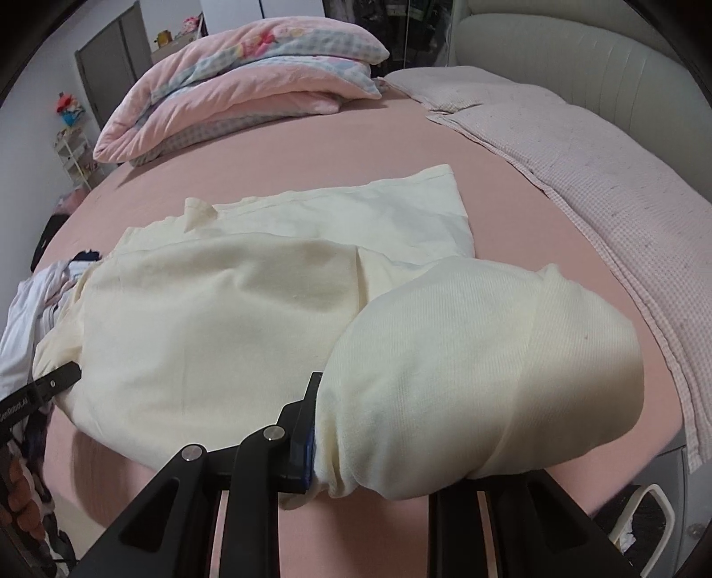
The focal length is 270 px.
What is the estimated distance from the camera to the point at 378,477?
5.4 cm

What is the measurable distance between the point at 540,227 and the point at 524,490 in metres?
0.287

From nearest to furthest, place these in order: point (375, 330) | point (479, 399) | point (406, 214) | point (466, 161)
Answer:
point (479, 399) → point (375, 330) → point (406, 214) → point (466, 161)

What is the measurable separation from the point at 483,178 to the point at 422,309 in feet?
1.098

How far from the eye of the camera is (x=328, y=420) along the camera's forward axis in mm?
67

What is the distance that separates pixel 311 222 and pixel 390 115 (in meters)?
0.449

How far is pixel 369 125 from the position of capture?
1.560 ft

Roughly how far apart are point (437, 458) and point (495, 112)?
596 mm

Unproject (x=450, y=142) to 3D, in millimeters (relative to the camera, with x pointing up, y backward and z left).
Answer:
(277, -390, -164)

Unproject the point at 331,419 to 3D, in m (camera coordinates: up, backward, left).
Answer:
(-0.031, -0.066, 0.006)

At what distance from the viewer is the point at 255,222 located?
10.78 inches

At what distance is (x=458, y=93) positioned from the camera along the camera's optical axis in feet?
1.594

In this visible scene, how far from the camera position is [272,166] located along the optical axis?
1.316 feet

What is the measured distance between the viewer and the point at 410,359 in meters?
0.060

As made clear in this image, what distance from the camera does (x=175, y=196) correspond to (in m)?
0.415

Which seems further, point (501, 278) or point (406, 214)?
point (406, 214)

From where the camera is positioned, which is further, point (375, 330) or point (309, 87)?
point (309, 87)
